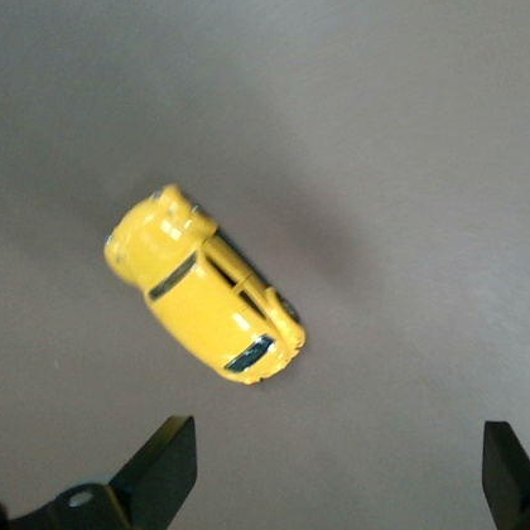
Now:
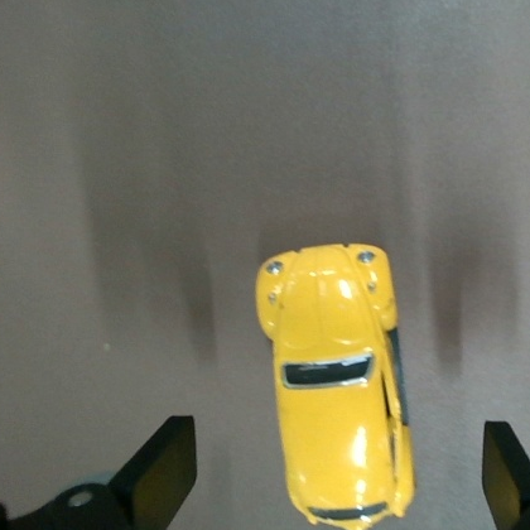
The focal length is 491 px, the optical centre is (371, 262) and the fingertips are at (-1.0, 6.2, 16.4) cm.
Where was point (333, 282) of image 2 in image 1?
[150, 224]
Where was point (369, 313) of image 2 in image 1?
[186, 231]
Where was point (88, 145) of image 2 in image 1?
out of view
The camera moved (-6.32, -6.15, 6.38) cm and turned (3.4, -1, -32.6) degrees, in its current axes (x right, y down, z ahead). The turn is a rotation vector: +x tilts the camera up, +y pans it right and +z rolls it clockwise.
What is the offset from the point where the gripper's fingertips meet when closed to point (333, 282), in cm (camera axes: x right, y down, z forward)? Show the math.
Same point in image 1: (150, 224)
Lens distortion: small
Corrected for the turn = (150, 224) rotated by (-3.4, 1, 32.6) degrees = (208, 143)
Parallax in y = 143 - 282 = -139 px
Pixels from centre = 143 - 262 = -119 px
Depth = (focal length × move down - pixels from centre × move ahead) / parallax = (491 × (-6.15) - (-119) × 6.38) / (-139) = (-3019.65 - (-759.22)) / (-139) = -2260.43 / (-139) = 16.3 cm
Right of the camera = (x - centre x) × depth / focal length = (333 - 371) × 16.3 / 491 = -1.3 cm
Down from the camera = (y - centre y) × depth / focal length = (282 - 262) × 16.3 / 491 = 0.7 cm
From the fingertips = (right, down, depth) - fingertips = (-1.3, 0.7, 16.3) - (-1.0, 6.2, 16.4) = (-0.3, -5.5, -0.1) cm
If I closed now, would that point be between the fingertips? no
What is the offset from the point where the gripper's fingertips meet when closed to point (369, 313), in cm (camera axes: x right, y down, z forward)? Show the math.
Same point in image 1: (186, 231)
Lens distortion: small
Corrected for the turn = (186, 231) rotated by (-3.4, 1, 32.6) degrees = (234, 168)
Parallax in y = 168 - 313 = -145 px
Pixels from centre = 168 - 262 = -94 px
Depth = (focal length × move down - pixels from centre × move ahead) / parallax = (491 × (-6.15) - (-94) × 6.38) / (-145) = (-3019.65 - (-599.72)) / (-145) = -2419.93 / (-145) = 16.7 cm
Right of the camera = (x - centre x) × depth / focal length = (369 - 371) × 16.7 / 491 = -0.1 cm
Down from the camera = (y - centre y) × depth / focal length = (313 - 262) × 16.7 / 491 = 1.7 cm
From the fingertips = (right, down, depth) - fingertips = (-0.1, 1.7, 16.7) - (-1.0, 6.2, 16.4) = (0.9, -4.5, 0.3) cm
If I closed now, would that point be between the fingertips? no
